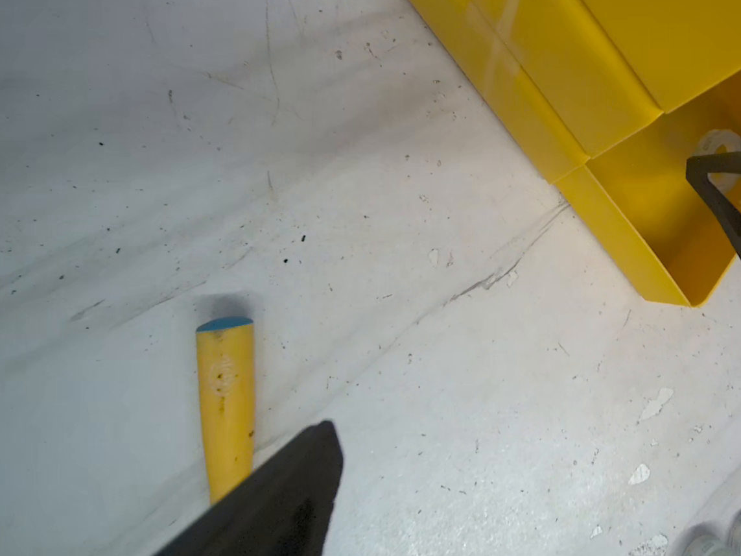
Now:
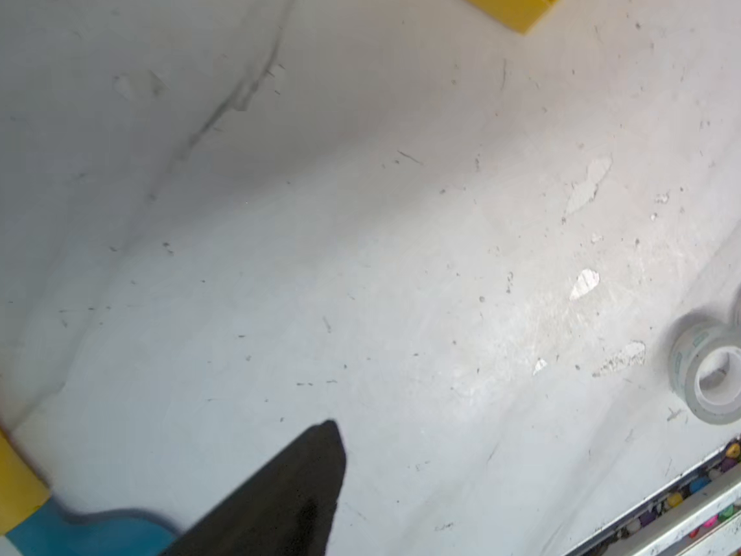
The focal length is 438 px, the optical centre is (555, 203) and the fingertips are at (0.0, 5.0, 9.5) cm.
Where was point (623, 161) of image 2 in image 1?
[680, 395]
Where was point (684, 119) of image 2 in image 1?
[719, 379]
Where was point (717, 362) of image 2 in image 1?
out of view
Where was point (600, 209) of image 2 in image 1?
[660, 423]
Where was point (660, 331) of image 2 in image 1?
[680, 532]
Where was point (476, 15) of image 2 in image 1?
[623, 281]
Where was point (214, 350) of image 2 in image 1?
[402, 439]
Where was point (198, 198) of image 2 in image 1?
[440, 332]
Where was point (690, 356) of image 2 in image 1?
out of view
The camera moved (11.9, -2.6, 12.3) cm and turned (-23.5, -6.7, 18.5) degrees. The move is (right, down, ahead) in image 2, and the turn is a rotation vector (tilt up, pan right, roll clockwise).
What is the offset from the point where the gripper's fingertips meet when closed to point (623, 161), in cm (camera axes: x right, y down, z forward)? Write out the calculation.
In image 1: (680, 395)
Lens distortion: small
Without the rotation = (680, 395) rotated by (23.5, 6.7, -18.5) degrees = (752, 156)
Shift in x = 752 − 623 = 129 px
Pixels from centre = 752 − 555 = 197 px
Depth = (focal length × move right − pixels from centre × move ahead) ÷ shift = (438 × 11.9 − 197 × 12.3) ÷ 129 = (5212.2 − 2423.1) ÷ 129 = 2789.1 ÷ 129 = 21.6 cm
Right of the camera ≈ 3.4 cm
Down from the camera ≈ -1.9 cm
From the fingertips = (right, down, depth) − fingertips = (3.4, -1.9, 21.6) − (0.0, 5.0, 9.5) = (3.4, -6.9, 12.1) cm
Would the fingertips close on that exact spot? no
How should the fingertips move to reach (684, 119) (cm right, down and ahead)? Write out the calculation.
In image 1: (719, 379)
Lens distortion: small
Without the rotation = (719, 379) rotated by (23.5, 6.7, -18.5) degrees = (790, 129)
Shift in x = 790 − 684 = 106 px
Pixels from centre = 790 − 555 = 235 px
Depth = (focal length × move right − pixels from centre × move ahead) ÷ shift = (438 × 11.9 − 235 × 12.3) ÷ 106 = (5212.2 − 2890.5) ÷ 106 = 2321.7 ÷ 106 = 21.9 cm
Right of the camera ≈ 6.5 cm
Down from the camera ≈ -3.9 cm
From the fingertips = (right, down, depth) − fingertips = (6.5, -3.9, 21.9) − (0.0, 5.0, 9.5) = (6.5, -8.9, 12.4) cm
Would the fingertips close on that exact spot? no
